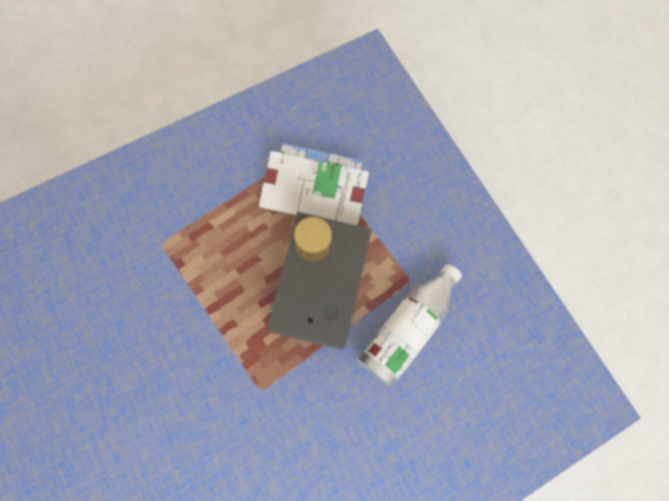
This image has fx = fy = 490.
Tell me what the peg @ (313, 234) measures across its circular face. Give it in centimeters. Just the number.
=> 5.1
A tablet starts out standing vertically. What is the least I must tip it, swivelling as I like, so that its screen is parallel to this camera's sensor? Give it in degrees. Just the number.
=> 75
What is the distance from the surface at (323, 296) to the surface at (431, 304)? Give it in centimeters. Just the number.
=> 16.3
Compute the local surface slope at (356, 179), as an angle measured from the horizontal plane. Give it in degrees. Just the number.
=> 20
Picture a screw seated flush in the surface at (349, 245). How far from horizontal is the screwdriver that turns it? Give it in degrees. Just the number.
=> 90
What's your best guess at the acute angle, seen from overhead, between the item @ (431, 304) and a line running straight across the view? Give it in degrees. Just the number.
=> 51
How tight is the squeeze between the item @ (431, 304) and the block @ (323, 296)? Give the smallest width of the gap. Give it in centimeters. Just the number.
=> 2.6
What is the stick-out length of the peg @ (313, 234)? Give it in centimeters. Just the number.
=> 5.5
